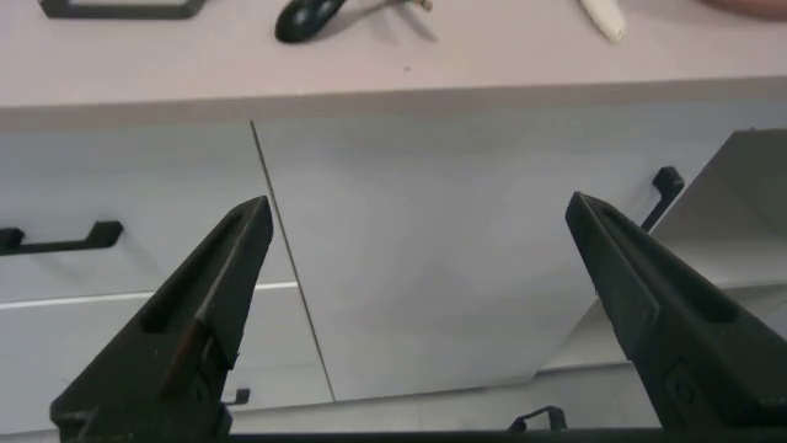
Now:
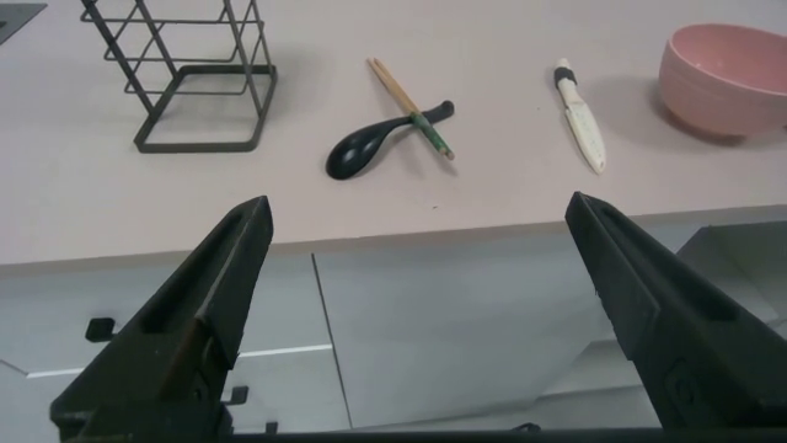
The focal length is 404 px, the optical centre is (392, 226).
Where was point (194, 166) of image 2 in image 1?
[115, 31]
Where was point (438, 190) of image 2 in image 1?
[412, 53]
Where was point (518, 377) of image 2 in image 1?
[516, 340]
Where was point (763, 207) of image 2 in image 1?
out of view
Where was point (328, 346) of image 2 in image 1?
[293, 284]
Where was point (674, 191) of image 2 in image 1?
[708, 61]
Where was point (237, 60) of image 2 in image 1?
out of view
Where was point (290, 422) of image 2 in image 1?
[262, 389]
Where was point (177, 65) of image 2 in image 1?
out of view
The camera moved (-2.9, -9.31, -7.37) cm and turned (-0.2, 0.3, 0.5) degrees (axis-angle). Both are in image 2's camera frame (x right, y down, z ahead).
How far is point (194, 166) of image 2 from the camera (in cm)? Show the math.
Match in image 1: (115, 31)
Lens distortion: small
Without the rotation = (115, 31) rotated by (0.2, -0.3, -0.5) degrees = (110, 31)
Shift in y = 31 - 166 = -135 px
Pixels from centre = 31 - 226 = -195 px
Depth = (focal length * move down - pixels from centre * move ahead) / shift = (404 * (-9.31) - (-195) * (-7.37)) / (-135) = (-3761.24 - 1437.15) / (-135) = -5198.39 / (-135) = 38.5 cm
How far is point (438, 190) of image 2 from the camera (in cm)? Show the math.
Match in image 1: (412, 53)
Lens distortion: small
Without the rotation = (412, 53) rotated by (0.2, -0.3, -0.5) degrees = (408, 51)
Shift in y = 51 - 190 = -139 px
Pixels from centre = 51 - 226 = -175 px
Depth = (focal length * move down - pixels from centre * move ahead) / shift = (404 * (-9.31) - (-175) * (-7.37)) / (-139) = (-3761.24 - 1289.75) / (-139) = -5050.99 / (-139) = 36.3 cm
